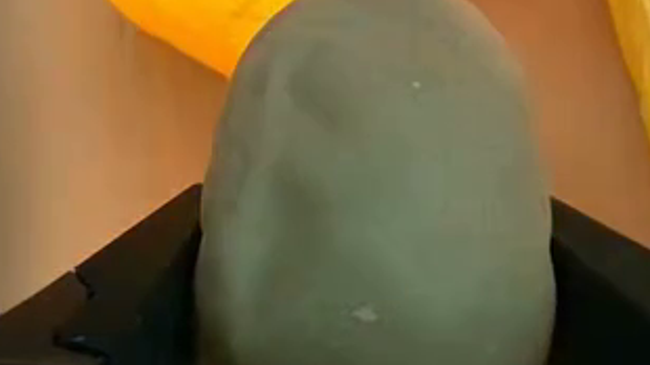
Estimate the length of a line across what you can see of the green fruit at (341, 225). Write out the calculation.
Actual span ≈ 3.9 cm
Edge pixels: (204, 233), (547, 214)
Span in the image = √((547 − 204)² + (233 − 214)²) = 344 px
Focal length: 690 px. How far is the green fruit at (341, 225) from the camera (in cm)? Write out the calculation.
Depth = focal length × actual span ÷ span in the image = 690 × 3.9 ÷ 344 = 7.8 cm
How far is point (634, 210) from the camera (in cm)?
14.7
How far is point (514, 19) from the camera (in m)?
0.169
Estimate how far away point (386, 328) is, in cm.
7.1
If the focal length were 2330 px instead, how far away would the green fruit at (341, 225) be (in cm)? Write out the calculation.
Depth = focal length × actual span ÷ span in the image = 2330 × 3.9 ÷ 344 = 26.4 cm
